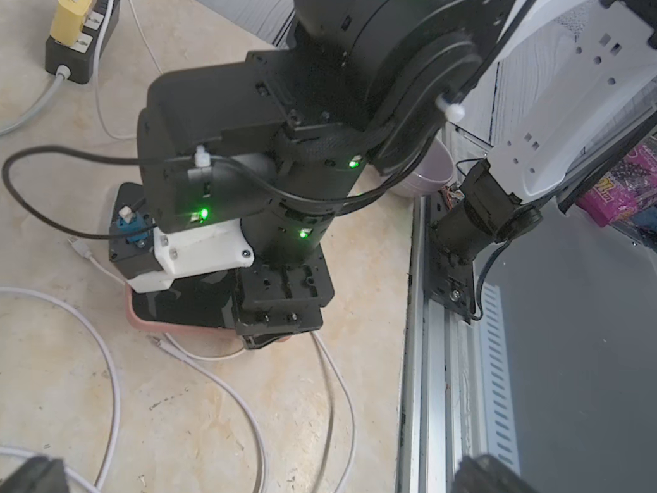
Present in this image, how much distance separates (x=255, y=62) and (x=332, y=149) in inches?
1.94

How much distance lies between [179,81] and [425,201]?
0.486 metres

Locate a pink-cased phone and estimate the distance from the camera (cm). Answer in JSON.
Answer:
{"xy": [172, 327], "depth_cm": 31.7}

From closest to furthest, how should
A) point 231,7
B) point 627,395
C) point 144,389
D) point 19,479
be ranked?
point 19,479, point 144,389, point 627,395, point 231,7

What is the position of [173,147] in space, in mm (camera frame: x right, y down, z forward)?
(-58, -34, 150)

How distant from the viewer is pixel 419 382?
18.34 inches

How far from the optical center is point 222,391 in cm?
34.9

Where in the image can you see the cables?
(265, 471)

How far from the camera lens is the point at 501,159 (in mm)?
493

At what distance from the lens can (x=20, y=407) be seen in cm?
26.6

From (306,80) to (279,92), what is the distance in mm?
16

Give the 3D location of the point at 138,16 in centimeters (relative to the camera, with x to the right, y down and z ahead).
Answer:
(-26.3, -29.9, 53.8)

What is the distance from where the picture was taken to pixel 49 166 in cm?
36.0

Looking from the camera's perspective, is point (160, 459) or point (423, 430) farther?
point (423, 430)

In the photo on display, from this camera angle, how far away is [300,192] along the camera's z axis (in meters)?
0.220

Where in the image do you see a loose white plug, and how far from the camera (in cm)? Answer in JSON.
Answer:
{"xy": [81, 249], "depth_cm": 33.6}

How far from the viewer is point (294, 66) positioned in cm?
18.8

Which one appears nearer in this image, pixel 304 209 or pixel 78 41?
pixel 304 209

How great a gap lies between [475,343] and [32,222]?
48.4 cm

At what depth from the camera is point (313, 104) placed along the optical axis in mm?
180
